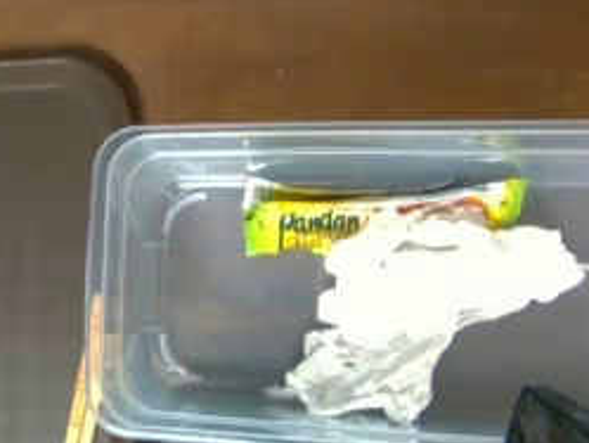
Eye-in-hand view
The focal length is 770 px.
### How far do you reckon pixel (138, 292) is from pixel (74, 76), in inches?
Around 5.5 inches, point to point.

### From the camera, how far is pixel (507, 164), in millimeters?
Estimated at 395 millimeters.

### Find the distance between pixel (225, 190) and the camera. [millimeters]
425 millimeters, roughly.

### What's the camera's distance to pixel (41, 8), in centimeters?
I'd estimate 44.2 centimeters.

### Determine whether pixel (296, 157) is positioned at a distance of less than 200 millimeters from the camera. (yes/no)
no

